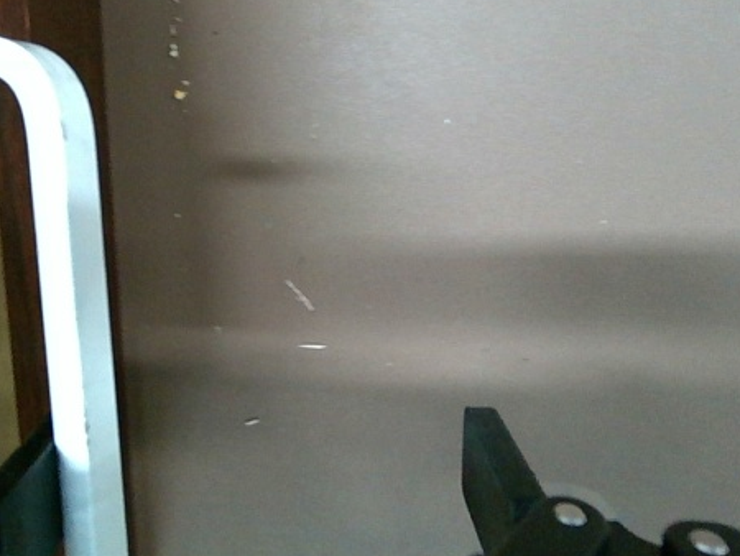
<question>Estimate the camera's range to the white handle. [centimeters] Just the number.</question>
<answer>12.0</answer>
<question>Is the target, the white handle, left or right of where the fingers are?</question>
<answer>left</answer>
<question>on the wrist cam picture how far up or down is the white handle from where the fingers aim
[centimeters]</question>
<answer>up: 8.0</answer>
